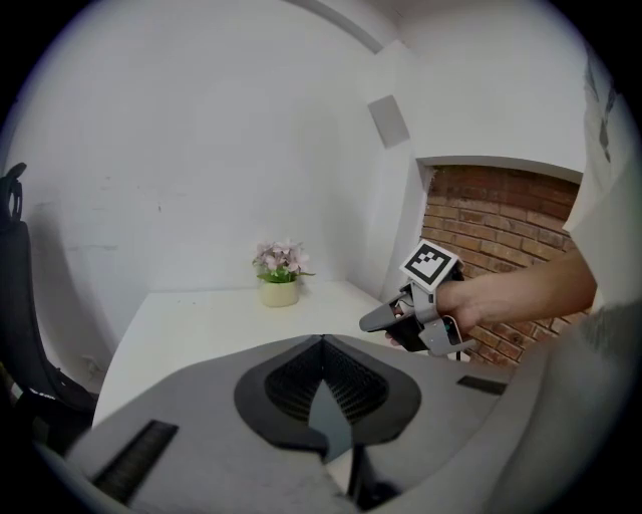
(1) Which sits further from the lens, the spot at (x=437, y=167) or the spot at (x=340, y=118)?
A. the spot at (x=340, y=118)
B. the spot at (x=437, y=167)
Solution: B
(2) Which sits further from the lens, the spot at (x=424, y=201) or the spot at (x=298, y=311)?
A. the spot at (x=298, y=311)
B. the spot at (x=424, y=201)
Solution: B
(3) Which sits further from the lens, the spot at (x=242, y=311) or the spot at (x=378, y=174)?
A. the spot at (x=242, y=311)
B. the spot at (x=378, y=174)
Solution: B
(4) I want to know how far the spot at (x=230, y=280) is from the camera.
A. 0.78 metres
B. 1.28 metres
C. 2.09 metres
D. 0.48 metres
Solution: D
